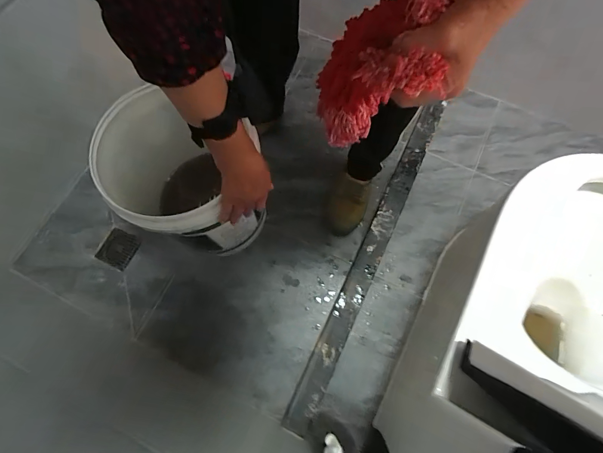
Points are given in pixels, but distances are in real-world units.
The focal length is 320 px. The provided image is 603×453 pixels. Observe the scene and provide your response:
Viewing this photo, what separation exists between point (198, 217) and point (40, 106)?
534 mm

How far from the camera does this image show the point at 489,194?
914mm

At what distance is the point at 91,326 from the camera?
0.745 m

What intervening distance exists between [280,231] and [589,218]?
67.2 centimetres

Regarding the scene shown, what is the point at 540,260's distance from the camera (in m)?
0.588

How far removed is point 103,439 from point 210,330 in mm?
324

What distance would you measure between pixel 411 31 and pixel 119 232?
85.5cm

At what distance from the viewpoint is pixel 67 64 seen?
2.580 feet

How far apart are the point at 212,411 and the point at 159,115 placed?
2.199 ft

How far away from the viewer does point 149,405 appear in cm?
74.2

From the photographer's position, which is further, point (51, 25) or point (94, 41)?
point (94, 41)

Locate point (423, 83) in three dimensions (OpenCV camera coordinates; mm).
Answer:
(111, -130, 288)

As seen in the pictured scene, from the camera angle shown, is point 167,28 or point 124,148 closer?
point 167,28

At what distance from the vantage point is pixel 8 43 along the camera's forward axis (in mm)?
644

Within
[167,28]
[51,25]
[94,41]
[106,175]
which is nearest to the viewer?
[167,28]

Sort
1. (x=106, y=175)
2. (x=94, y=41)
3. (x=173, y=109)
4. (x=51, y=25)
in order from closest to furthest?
(x=106, y=175) < (x=173, y=109) < (x=51, y=25) < (x=94, y=41)

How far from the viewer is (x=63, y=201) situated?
897 mm

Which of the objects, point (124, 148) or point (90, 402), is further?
point (90, 402)

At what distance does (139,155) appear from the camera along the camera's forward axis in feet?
2.052

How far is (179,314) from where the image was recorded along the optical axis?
0.806 metres

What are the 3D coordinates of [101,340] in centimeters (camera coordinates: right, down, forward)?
(-47.1, 26.8, 74.3)

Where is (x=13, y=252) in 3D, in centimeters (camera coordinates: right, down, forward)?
(-74.8, 6.7, 82.1)

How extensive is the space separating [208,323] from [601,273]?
2.760ft
